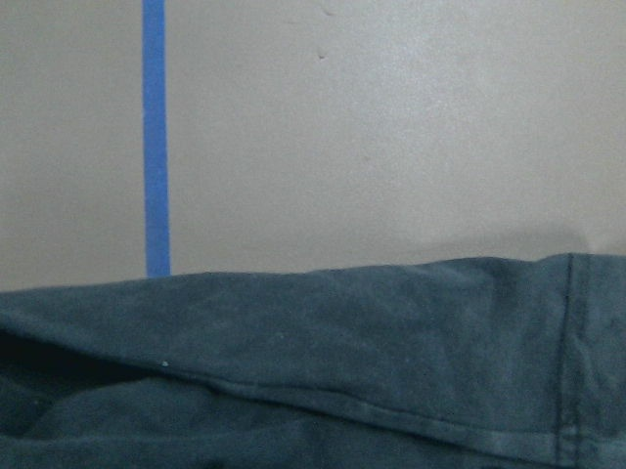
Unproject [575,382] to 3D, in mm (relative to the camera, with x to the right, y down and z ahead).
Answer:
(93, 53, 161)

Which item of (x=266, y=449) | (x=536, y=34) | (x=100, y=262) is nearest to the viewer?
(x=266, y=449)

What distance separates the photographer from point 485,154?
19.8 centimetres

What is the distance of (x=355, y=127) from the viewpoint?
0.197 metres

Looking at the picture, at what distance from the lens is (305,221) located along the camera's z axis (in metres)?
0.191

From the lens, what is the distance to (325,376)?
0.505 feet

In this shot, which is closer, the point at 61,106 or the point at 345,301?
the point at 345,301

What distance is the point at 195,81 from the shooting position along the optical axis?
19.7 cm

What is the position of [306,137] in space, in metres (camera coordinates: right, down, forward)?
(-0.003, -0.042, 0.196)

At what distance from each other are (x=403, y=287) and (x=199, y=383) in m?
0.078

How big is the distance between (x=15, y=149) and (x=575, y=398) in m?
0.239

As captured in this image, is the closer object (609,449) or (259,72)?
(609,449)

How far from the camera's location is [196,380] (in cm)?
14.7

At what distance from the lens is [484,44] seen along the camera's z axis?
8.08 inches

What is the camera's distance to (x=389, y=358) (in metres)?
0.157

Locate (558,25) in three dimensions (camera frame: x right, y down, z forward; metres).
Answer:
(0.113, -0.096, 0.208)

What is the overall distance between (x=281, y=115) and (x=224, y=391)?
115 millimetres

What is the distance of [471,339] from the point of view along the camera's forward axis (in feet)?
0.537

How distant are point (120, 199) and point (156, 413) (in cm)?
9.2

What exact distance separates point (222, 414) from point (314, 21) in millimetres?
167

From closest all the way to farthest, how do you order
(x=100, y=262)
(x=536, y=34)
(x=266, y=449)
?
(x=266, y=449) → (x=100, y=262) → (x=536, y=34)

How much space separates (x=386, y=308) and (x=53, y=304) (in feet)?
0.384

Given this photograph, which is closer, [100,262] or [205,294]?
[205,294]
